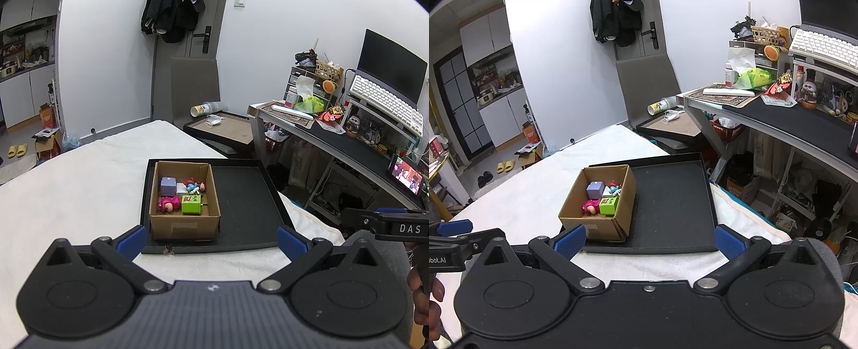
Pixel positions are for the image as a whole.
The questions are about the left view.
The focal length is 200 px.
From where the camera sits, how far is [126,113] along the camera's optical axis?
1766 millimetres

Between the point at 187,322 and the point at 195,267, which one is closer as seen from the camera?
the point at 187,322

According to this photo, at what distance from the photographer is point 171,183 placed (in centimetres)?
55.6

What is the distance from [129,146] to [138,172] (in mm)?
192

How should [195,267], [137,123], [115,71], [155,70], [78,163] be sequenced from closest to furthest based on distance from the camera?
[195,267] → [78,163] → [115,71] → [155,70] → [137,123]

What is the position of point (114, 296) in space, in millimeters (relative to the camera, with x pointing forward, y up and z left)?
(49, -37, 31)

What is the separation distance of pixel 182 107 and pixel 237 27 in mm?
655

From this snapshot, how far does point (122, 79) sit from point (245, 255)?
1.79 meters

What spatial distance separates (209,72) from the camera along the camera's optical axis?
1.18 meters

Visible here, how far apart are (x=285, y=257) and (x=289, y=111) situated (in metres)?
0.52

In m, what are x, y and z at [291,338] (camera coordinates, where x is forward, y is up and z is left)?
(0.036, -0.040, -0.020)

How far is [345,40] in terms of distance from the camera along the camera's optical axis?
2.041 ft

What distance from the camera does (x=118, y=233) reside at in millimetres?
457

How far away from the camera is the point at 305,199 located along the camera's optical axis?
108.4cm

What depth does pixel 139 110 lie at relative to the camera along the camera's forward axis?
1.86m

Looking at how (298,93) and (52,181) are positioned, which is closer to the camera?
(52,181)

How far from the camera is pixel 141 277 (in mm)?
62
